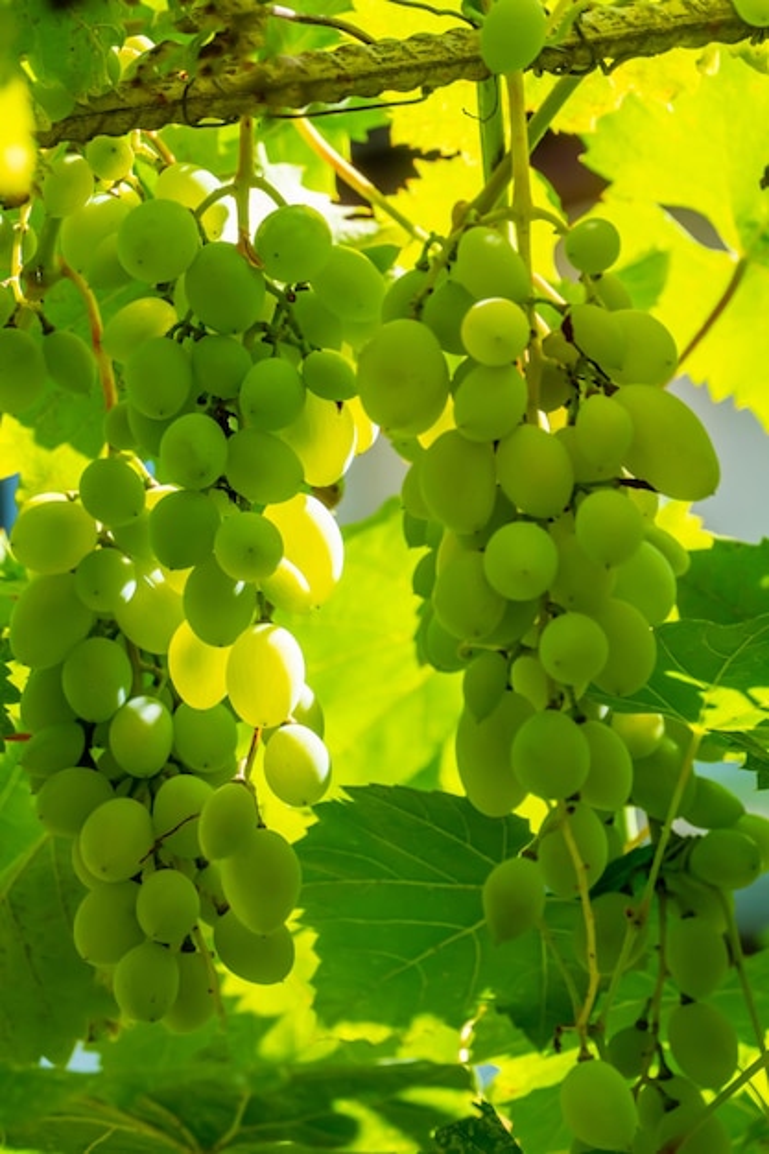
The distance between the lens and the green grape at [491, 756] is 19 in.
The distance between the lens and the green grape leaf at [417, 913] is 24 in.
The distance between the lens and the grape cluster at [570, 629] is 17 in.
